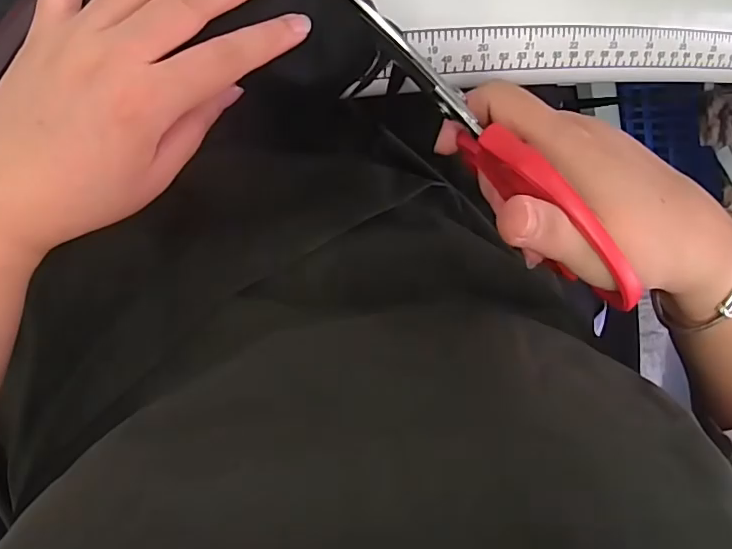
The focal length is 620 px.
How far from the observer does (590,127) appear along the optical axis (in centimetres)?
24.6

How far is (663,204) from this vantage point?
0.24 meters

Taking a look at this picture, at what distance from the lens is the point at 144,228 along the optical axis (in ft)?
1.22

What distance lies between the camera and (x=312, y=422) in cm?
21.8

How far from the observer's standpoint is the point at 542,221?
22.0 centimetres

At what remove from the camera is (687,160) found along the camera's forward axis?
0.83 meters

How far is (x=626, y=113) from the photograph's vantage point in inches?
38.42

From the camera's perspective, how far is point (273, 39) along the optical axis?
236 mm
